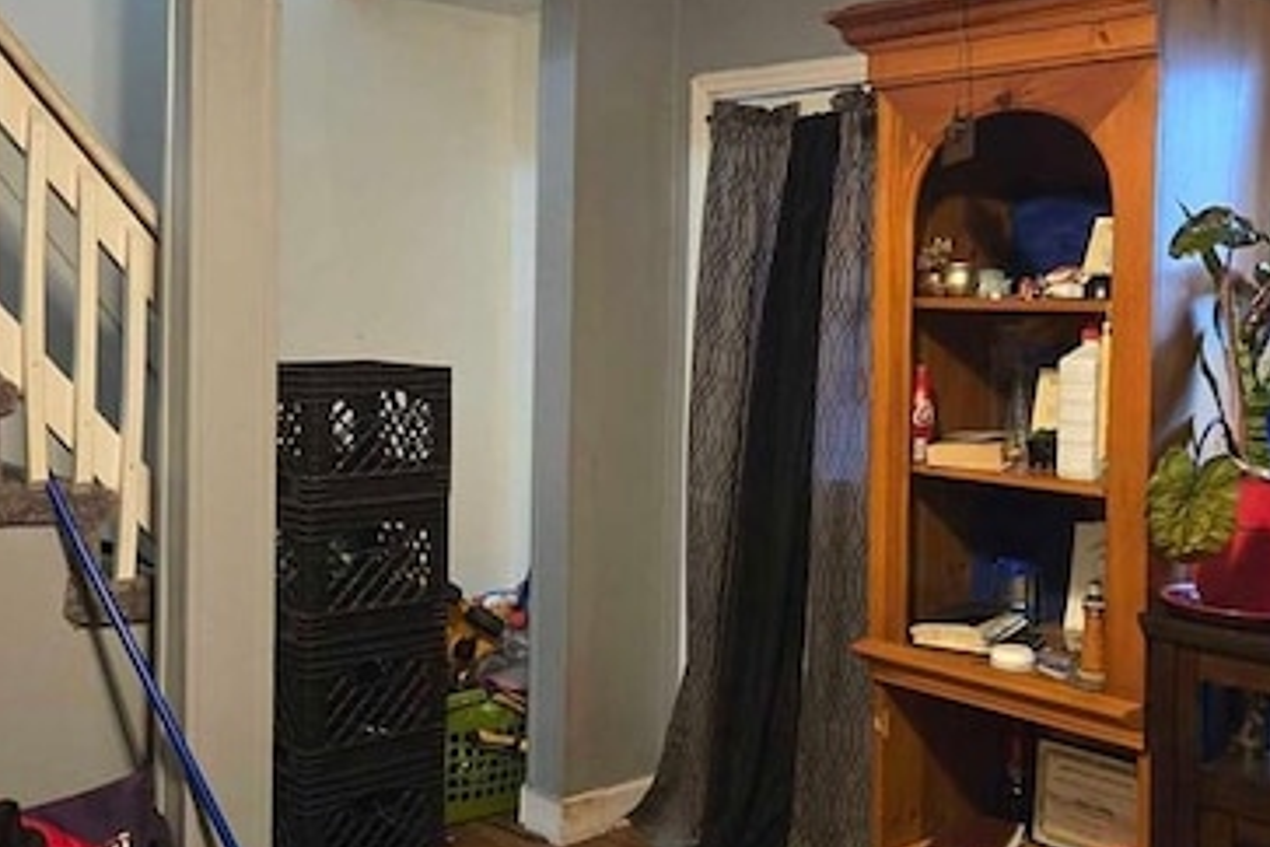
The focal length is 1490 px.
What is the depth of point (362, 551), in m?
2.928
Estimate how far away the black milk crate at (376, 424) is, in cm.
293.2
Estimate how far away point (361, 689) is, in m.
2.932
